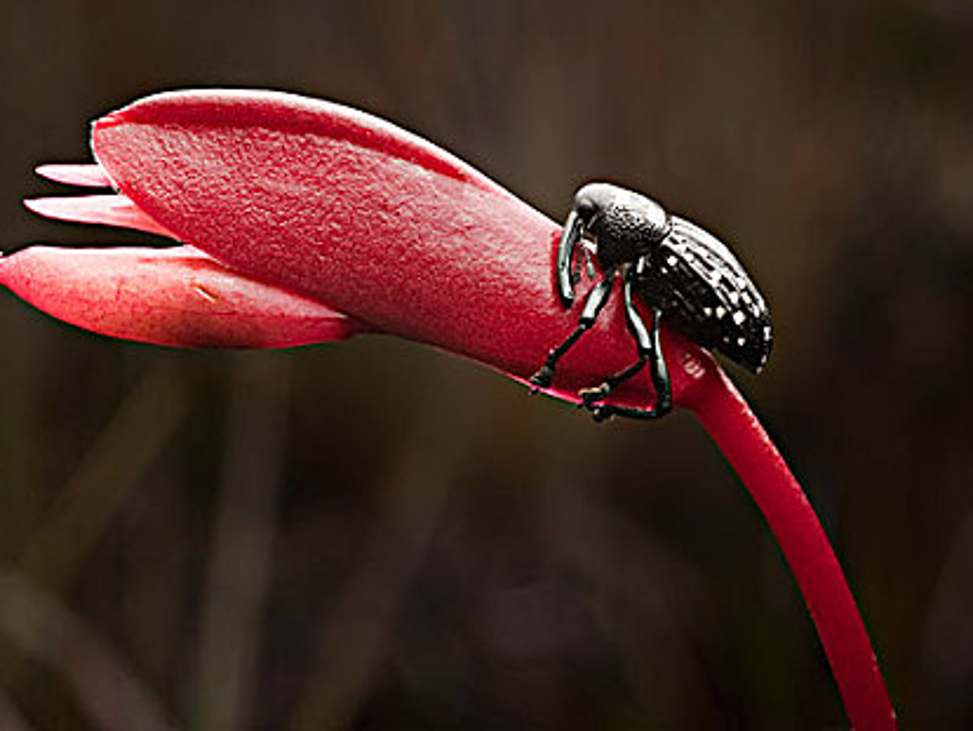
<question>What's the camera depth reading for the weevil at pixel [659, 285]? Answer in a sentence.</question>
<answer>It's 0.132m away.</answer>
